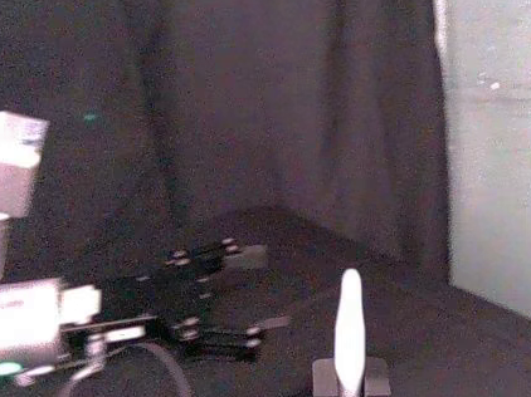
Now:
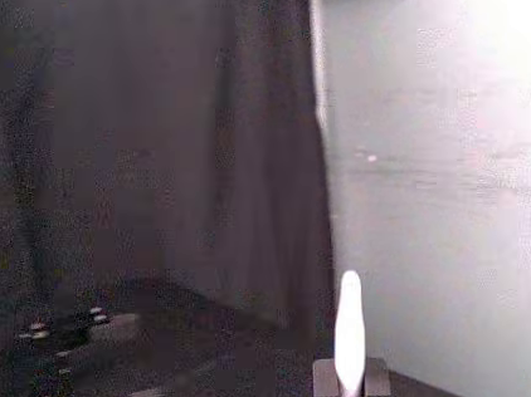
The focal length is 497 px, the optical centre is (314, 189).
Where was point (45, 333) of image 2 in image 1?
[187, 260]
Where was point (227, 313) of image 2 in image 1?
[342, 241]
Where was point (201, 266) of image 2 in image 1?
[316, 194]
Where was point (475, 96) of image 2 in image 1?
out of view
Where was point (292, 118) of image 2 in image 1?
[408, 44]
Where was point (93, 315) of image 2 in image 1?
[226, 246]
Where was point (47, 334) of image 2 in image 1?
[188, 262]
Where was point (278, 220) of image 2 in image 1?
[391, 150]
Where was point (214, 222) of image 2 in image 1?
[328, 152]
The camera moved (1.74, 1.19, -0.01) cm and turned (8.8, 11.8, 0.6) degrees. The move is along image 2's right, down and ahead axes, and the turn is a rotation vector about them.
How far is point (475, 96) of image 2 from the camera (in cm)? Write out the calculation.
Same point in image 1: out of view, so can't triangulate
Depth by eye ~ 71.1 cm
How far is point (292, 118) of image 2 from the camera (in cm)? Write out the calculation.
Same point in image 1: (408, 44)
Lens distortion: small
Without the rotation = (408, 44) rotated by (-8.8, -11.8, -0.6) degrees = (302, 125)
Disparity in x = 302 - 292 = 10 px
Pixels from centre = 302 - 314 = -12 px
Depth = (focal length * move right - pixels from centre * move ahead) / disparity = (497 * 1.74 - (-12) * (-0.01)) / 10 = (864.78 - 0.12) / 10 = 864.66 / 10 = 86.5 cm
